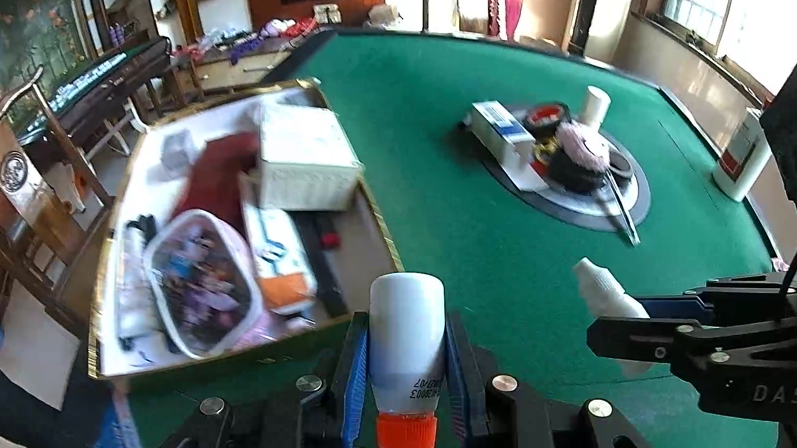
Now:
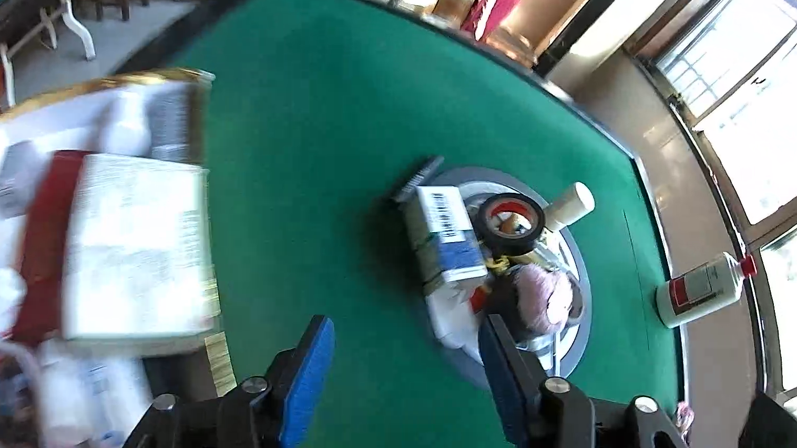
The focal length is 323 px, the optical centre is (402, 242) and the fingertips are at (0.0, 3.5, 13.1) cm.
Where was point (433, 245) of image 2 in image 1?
[492, 130]
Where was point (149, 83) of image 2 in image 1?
[275, 91]
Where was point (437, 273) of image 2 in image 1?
[501, 145]
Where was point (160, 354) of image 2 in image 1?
[318, 206]
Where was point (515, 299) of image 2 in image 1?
[562, 151]
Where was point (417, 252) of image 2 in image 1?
[487, 146]
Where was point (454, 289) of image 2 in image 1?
[515, 152]
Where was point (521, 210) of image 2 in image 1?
[553, 111]
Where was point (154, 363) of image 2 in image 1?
[305, 218]
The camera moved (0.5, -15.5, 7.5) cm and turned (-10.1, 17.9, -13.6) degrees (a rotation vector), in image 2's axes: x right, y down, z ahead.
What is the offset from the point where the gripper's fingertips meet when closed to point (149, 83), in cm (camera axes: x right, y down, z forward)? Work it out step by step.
Match in image 1: (275, 91)
Lens distortion: significant, but it mostly cancels in the depth
Corrected for the turn = (275, 91) rotated by (10.1, -17.9, 13.6) degrees = (175, -76)
Shift in y = -76 − 83 = -159 px
Pixels from centre = -76 − 242 = -318 px
Depth = (focal length × move down − pixels from centre × move ahead) ÷ shift = (323 × (-15.5) − (-318) × 7.5) ÷ (-159) = (-5006.5 − (-2385)) ÷ (-159) = -2621.5 ÷ (-159) = 16.5 cm
Right of the camera ≈ -19.1 cm
Down from the camera ≈ -12.0 cm
From the fingertips = (right, down, depth) − fingertips = (-19.1, -12.0, 16.5) − (0.0, 3.5, 13.1) = (-19.1, -15.5, 3.4) cm
Between the fingers? no
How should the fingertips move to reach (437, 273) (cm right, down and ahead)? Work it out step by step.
Match in image 1: (501, 145)
Lens distortion: small
Corrected for the turn = (501, 145) rotated by (10.1, -17.9, 13.6) degrees = (427, 102)
Shift in y = 102 − 273 = -171 px
Pixels from centre = 102 − 242 = -140 px
Depth = (focal length × move down − pixels from centre × move ahead) ÷ shift = (323 × (-15.5) − (-140) × 7.5) ÷ (-171) = (-5006.5 − (-1050)) ÷ (-171) = -3956.5 ÷ (-171) = 23.1 cm
Right of the camera = (x − centre x) × depth ÷ focal length = (437 − 402) × 23.1 ÷ 323 = 2.5 cm
Down from the camera = (y − centre y) × depth ÷ focal length = (273 − 242) × 23.1 ÷ 323 = 2.2 cm
From the fingertips = (right, down, depth) − fingertips = (2.5, 2.2, 23.1) − (0.0, 3.5, 13.1) = (2.5, -1.3, 10.0) cm
Between the fingers? no
